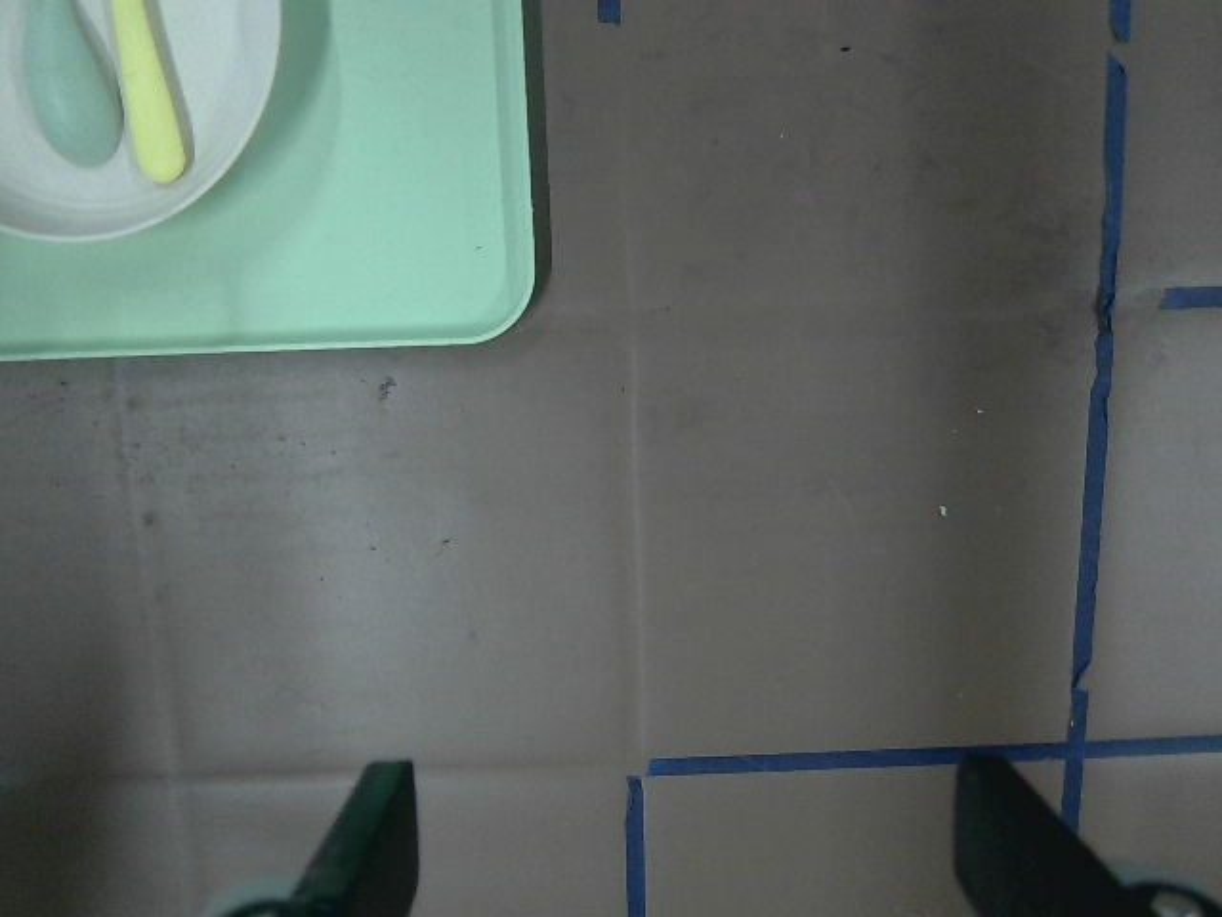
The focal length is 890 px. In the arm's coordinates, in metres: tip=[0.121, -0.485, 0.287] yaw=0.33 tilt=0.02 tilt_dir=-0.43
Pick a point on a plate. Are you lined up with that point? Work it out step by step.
Plate: pixel (222, 42)
Where the gripper would land: (635, 506)
Gap right in the image: about -0.186 m
Gap up in the image: about 0.222 m
Image right, in the arm's axes = (cos(yaw), sin(yaw)) = (cos(0.33), sin(0.33)) = (0.946, 0.324)
Image up, in the arm's axes = (-sin(yaw), cos(yaw)) = (-0.324, 0.946)
Move = gap right * image right + gap up * image up = -0.186 * (0.946, 0.324) + 0.222 * (-0.324, 0.946) = (-0.248, 0.150) m
New position = tip + move = (0.121, -0.485) + (-0.248, 0.150) = (-0.127, -0.335) m
Distance to move = sqrt((-0.248)^2 + 0.150^2) = 0.290 m
Lined up (within 0.02 m)? 0.290 >= 0.02, so no
